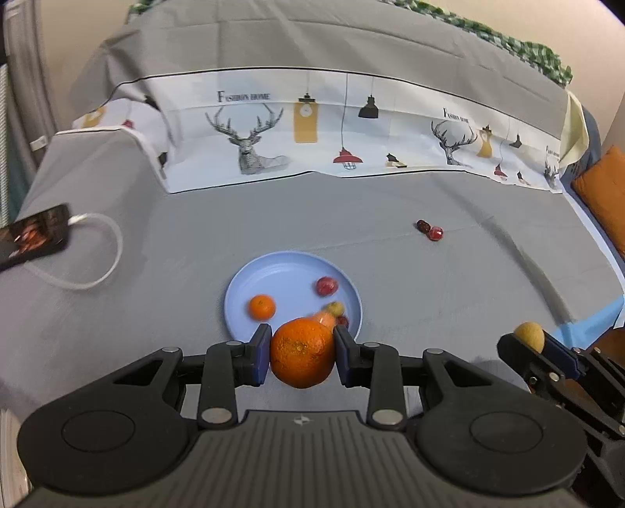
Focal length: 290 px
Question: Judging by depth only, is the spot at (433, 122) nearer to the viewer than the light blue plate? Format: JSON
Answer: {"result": false}

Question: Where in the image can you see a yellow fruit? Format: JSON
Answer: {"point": [530, 336]}

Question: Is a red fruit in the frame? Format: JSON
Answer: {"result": true}

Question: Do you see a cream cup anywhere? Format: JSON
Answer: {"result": false}

